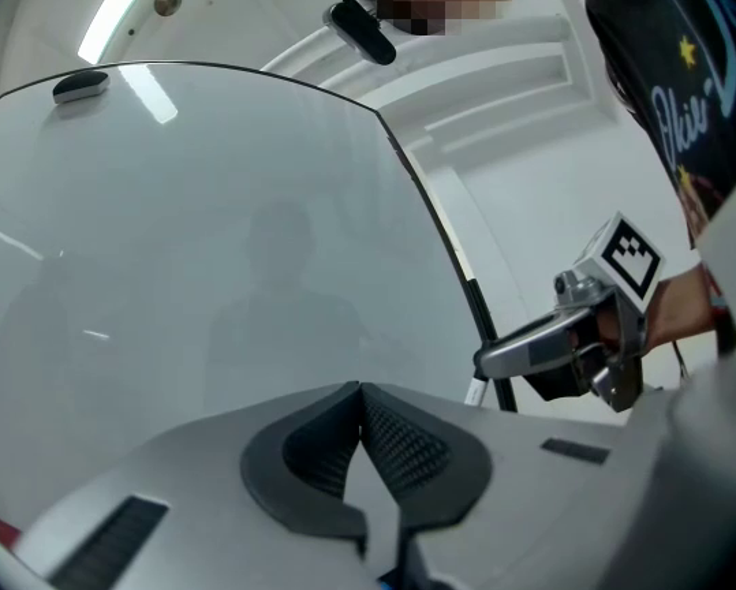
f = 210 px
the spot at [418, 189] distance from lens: 15.5 inches.
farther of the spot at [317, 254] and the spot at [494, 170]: The spot at [494, 170].
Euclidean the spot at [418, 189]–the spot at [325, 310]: 13.4 inches.
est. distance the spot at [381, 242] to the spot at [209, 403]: 10.0 inches.
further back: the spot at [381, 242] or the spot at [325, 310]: The spot at [381, 242].
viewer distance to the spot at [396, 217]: 12.4 inches.
